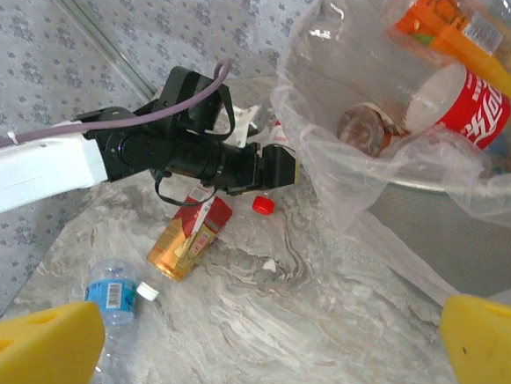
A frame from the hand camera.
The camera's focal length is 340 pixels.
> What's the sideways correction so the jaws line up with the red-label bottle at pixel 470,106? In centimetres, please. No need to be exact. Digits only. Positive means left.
-15
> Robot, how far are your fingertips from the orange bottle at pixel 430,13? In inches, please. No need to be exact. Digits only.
11
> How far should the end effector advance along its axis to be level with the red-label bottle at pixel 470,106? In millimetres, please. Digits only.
178
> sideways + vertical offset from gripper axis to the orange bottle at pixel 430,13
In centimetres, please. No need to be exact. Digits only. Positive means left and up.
(-12, 8)
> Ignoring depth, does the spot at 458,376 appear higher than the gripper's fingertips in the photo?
no
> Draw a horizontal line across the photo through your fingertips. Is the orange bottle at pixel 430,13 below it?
no
